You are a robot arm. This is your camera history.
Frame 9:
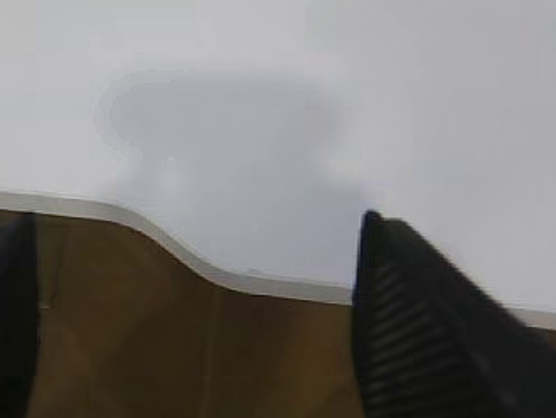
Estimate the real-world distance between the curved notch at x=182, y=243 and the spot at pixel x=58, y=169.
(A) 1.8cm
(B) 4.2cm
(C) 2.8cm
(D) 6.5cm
(D) 6.5cm
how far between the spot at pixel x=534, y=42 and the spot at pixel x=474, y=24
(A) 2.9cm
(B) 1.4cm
(A) 2.9cm
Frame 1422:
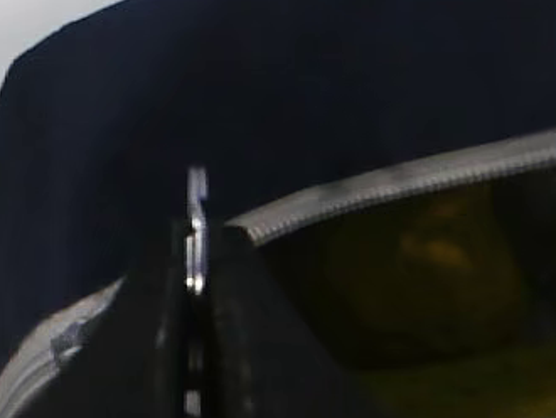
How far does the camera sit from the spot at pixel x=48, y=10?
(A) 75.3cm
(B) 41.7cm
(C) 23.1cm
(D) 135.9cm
(B) 41.7cm
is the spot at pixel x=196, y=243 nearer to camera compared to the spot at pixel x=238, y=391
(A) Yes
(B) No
(B) No
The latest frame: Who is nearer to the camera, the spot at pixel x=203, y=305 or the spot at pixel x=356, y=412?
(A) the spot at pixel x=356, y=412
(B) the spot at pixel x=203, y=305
(A) the spot at pixel x=356, y=412
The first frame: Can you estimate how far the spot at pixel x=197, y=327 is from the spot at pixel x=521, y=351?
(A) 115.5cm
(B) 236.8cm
(A) 115.5cm
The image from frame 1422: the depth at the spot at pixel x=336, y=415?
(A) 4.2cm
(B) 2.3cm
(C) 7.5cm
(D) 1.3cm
(C) 7.5cm
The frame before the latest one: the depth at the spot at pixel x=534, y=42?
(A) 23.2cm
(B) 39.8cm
(B) 39.8cm
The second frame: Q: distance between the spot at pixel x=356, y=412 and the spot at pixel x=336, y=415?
0.2cm.
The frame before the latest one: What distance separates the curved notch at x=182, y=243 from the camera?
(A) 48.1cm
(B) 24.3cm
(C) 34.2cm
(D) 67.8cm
(C) 34.2cm
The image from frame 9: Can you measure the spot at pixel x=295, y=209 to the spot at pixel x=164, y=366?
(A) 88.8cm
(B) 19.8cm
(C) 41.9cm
(A) 88.8cm
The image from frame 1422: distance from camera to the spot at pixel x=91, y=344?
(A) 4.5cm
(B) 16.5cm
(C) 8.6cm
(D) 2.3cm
(C) 8.6cm
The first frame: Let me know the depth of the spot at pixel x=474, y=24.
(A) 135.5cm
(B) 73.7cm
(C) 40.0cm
(C) 40.0cm
